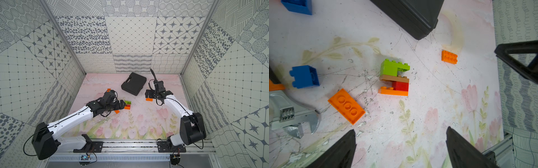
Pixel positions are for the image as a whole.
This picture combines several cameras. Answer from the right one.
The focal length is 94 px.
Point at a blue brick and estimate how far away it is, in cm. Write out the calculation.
Pixel: (305, 76)
Edge pixels: (302, 65), (305, 87)
Size in the image = sqrt((305 - 302)^2 + (87 - 65)^2) = 22 px
Physical size: about 3.2 cm
Distance from the camera = focal length * physical size / size in the image = 94 * 3.2 / 22 = 13.7 cm
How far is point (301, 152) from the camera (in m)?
0.160
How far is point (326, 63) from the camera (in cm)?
18.2
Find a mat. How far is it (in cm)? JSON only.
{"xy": [429, 102], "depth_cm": 28.4}
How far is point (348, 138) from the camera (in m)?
0.083
